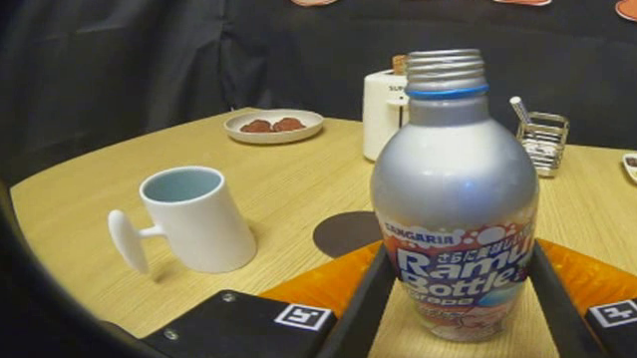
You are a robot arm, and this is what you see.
### Estimate the true distance between the spot at (578, 44) and the spot at (525, 96). No need to be exact.
19 cm

### Order the spot at (525, 96) and the spot at (465, 104) by distance to the camera: which is closest?
the spot at (465, 104)

### Determine whether the spot at (568, 118) is located at a distance greater than 100 cm from the camera.
no

### Please determine whether the spot at (602, 311) is closer to the camera than the spot at (578, 44).
yes

